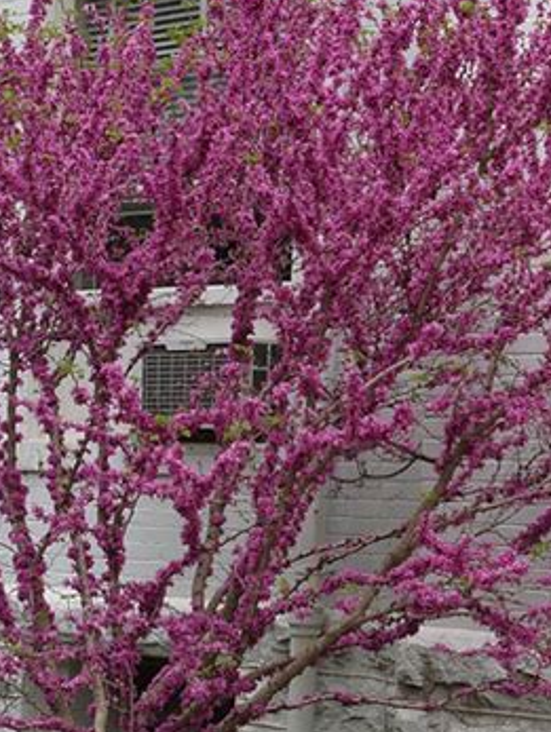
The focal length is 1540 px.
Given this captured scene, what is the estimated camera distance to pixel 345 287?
13.5 feet

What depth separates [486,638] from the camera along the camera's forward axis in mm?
5509

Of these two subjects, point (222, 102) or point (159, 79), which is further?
point (159, 79)

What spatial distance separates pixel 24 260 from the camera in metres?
4.25

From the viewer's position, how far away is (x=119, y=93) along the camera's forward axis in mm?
4785

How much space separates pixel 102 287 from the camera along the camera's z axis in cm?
439

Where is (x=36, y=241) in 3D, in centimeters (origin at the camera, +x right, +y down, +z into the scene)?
(-68, -36, 438)

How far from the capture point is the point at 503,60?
14.4ft

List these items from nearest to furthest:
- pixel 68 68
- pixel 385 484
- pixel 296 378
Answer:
pixel 296 378 → pixel 68 68 → pixel 385 484

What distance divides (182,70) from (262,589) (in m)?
1.79

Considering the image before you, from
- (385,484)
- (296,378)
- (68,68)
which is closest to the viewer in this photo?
(296,378)

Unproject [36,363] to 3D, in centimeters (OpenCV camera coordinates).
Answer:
(-72, -1, 465)

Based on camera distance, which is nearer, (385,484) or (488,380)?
(488,380)

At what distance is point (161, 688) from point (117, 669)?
0.79ft

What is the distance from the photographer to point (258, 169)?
4.22 m

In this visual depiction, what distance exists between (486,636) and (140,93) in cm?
228

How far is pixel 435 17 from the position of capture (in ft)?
14.9

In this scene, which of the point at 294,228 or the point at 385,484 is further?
the point at 385,484

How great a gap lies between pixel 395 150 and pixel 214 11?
118 cm

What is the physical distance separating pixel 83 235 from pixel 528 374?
1.28 meters

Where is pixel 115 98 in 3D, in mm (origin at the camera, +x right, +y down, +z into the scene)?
(-487, -813, 4656)

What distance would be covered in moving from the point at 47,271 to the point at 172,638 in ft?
3.46

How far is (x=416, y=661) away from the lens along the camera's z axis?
5.66 metres
